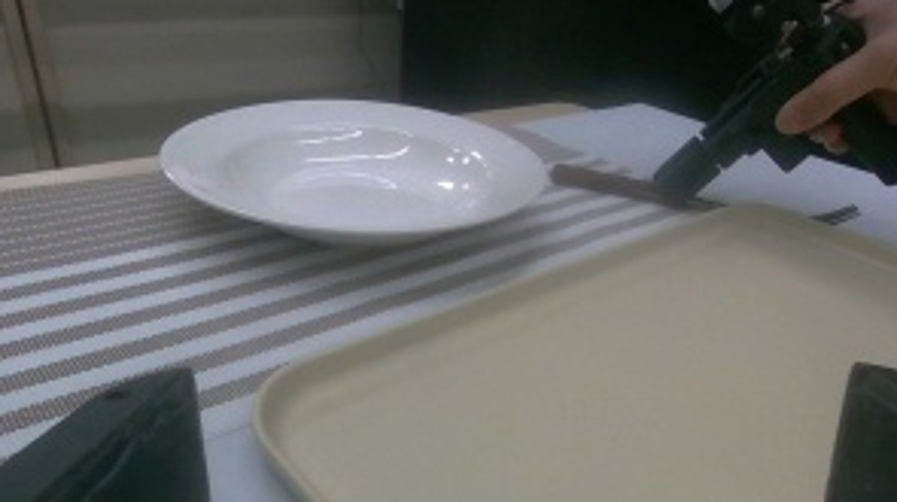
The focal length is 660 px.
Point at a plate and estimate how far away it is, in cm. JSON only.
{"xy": [366, 174], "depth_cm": 42.7}
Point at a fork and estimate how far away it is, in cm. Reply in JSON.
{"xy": [573, 174], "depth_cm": 48.5}
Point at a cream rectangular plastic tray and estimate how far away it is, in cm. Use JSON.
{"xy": [554, 451], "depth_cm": 23.2}
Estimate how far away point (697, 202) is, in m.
0.467
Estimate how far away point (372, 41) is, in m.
1.742
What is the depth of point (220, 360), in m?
0.262
